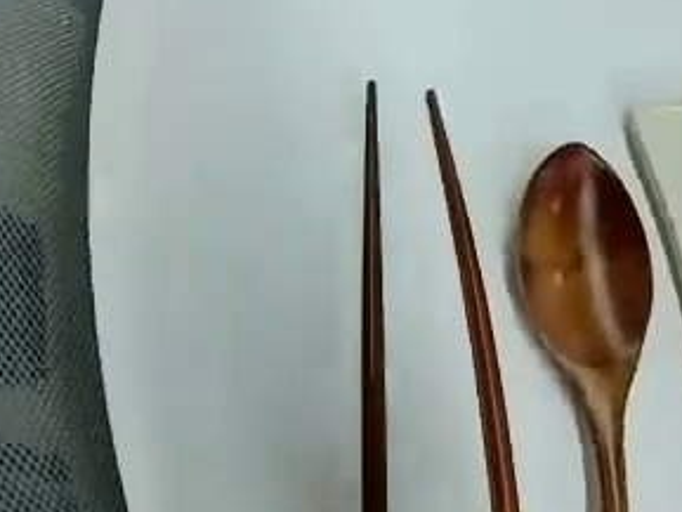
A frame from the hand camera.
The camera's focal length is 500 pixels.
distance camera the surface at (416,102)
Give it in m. 0.155 metres
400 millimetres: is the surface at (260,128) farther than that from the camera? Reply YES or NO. NO
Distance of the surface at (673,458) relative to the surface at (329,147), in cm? 14.1 centimetres
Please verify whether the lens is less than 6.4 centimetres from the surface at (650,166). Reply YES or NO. NO
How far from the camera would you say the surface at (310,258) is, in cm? 14.3 centimetres
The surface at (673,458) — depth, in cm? 11.4 centimetres
